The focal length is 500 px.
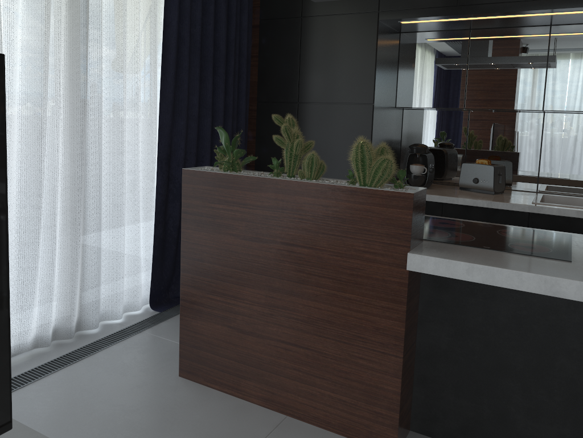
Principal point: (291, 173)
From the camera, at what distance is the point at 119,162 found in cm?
281

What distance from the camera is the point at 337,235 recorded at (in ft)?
6.16

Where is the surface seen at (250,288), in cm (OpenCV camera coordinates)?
(-17, 48, 209)

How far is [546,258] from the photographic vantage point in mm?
1721

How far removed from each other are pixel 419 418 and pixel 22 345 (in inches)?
72.9

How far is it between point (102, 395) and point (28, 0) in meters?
1.79

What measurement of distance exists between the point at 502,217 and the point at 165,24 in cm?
232

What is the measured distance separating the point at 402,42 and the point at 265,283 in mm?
2368

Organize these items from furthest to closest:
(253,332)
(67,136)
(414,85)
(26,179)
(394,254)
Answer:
(414,85)
(67,136)
(26,179)
(253,332)
(394,254)

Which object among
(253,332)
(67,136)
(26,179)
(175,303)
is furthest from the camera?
(175,303)

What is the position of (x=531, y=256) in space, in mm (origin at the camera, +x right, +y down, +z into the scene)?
(827, 285, 1734)

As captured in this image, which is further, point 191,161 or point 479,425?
point 191,161

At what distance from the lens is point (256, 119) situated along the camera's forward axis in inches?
150

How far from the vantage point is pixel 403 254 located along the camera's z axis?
1758 millimetres

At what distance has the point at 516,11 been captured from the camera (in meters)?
2.90

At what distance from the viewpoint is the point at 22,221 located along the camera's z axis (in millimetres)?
2377

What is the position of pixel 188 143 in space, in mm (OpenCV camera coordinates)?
(-672, -199, 3270)

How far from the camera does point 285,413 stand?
205 centimetres

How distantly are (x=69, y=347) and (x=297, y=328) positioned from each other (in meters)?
1.32

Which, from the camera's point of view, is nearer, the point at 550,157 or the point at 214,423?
the point at 214,423

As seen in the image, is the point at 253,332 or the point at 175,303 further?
the point at 175,303

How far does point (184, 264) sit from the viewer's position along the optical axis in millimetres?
2254

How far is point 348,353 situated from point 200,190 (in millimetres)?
902
